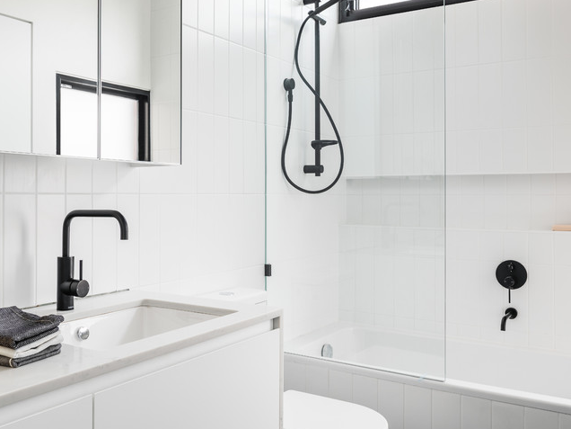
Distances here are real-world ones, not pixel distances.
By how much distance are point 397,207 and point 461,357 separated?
1118mm

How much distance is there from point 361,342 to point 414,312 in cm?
24

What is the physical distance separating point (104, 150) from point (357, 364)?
50.6 inches

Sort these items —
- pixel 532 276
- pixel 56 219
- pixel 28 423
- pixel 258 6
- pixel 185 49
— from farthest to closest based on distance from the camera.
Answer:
pixel 532 276 → pixel 258 6 → pixel 185 49 → pixel 56 219 → pixel 28 423

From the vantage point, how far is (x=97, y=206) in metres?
1.65

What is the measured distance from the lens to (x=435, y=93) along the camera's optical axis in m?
2.16

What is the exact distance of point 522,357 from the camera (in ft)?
9.37

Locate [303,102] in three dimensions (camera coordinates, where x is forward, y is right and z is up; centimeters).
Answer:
(242, 7, 47)

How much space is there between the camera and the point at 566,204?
113 inches

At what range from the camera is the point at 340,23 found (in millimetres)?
2344

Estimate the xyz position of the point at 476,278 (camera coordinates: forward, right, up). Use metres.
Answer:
(2.99, 0.94, -0.31)

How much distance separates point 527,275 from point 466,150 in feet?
2.19

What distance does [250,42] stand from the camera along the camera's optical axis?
2.38 m

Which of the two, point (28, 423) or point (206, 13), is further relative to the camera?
point (206, 13)

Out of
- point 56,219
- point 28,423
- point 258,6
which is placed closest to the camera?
point 28,423

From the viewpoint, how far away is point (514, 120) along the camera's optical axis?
2881 mm

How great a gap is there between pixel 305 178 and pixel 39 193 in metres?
1.23

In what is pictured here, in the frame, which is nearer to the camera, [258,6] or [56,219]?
[56,219]

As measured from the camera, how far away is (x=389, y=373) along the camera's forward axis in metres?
2.18

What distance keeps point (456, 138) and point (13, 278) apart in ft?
7.52

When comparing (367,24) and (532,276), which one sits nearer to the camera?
(367,24)

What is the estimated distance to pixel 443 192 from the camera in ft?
7.08

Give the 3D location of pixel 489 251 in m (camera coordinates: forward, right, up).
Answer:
(2.96, 1.00, -0.18)
